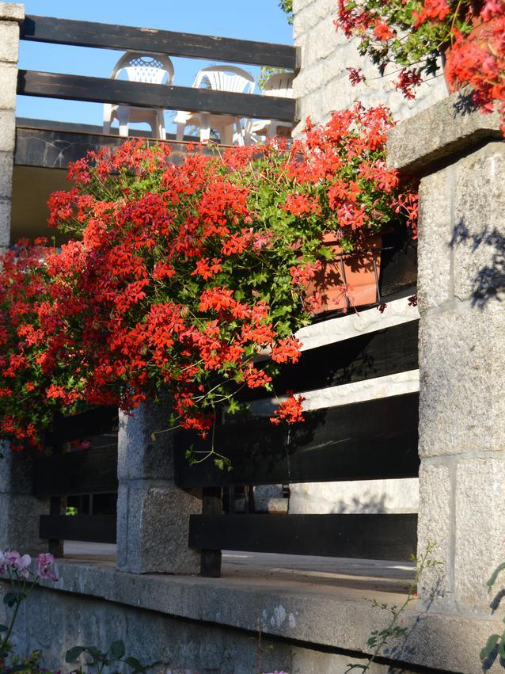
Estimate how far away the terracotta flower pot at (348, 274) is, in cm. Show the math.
Endpoints: (330, 233), (330, 313)
True span ≈ 26.6 cm
Span in pixels = 313 - 233 = 80 px
Focal length ≈ 1080 px
Depth = focal length × true span / span in pixels = 1080 × 26.6 / 80 = 359.1 cm
